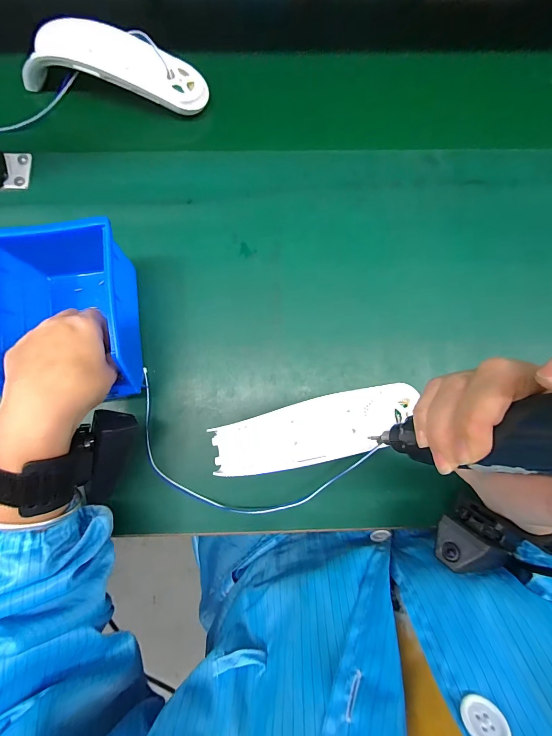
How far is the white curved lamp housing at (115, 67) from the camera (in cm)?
33.4
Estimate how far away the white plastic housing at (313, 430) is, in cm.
28.4
